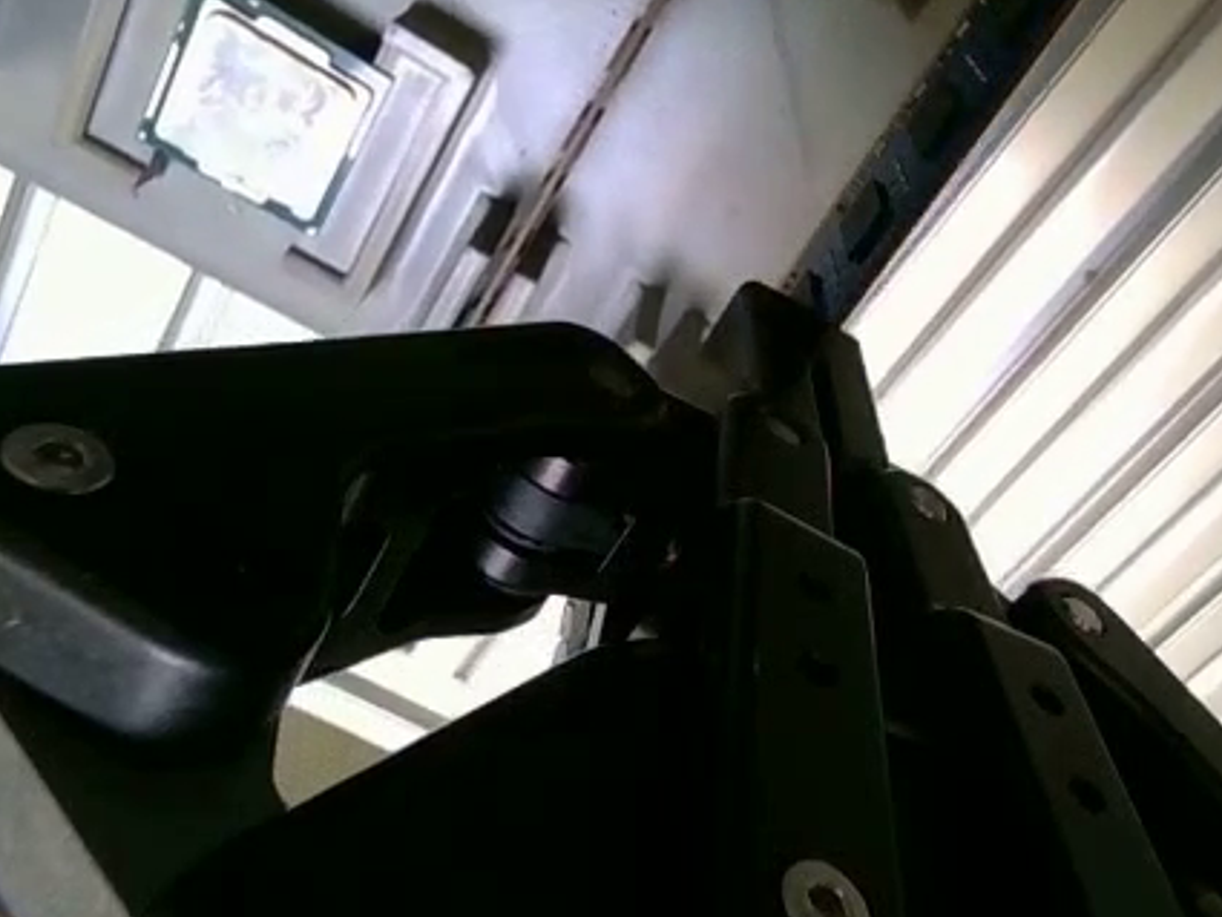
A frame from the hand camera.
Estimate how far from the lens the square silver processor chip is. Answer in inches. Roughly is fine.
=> 8
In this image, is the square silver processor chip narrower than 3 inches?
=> yes
